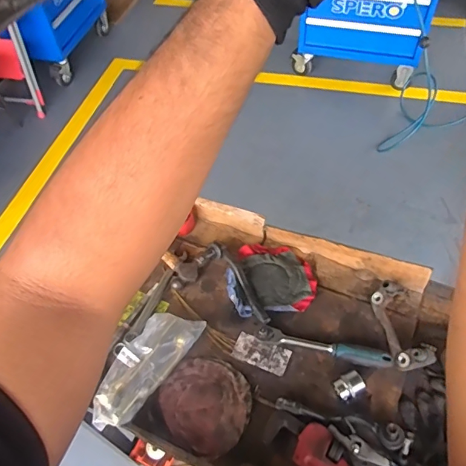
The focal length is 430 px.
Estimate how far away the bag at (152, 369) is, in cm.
73.4
